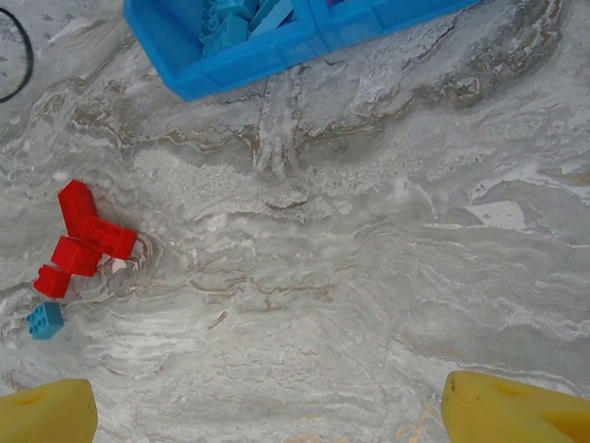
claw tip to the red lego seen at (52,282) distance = 44 centimeters
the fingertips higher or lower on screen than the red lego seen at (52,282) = lower
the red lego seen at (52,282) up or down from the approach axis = down
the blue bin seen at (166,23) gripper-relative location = 9 centimeters to the left, 10 centimeters up, 35 centimeters forward
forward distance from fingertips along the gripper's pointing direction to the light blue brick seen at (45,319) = 30 centimeters
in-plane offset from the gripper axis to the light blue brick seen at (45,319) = 25 centimeters to the left, 20 centimeters down
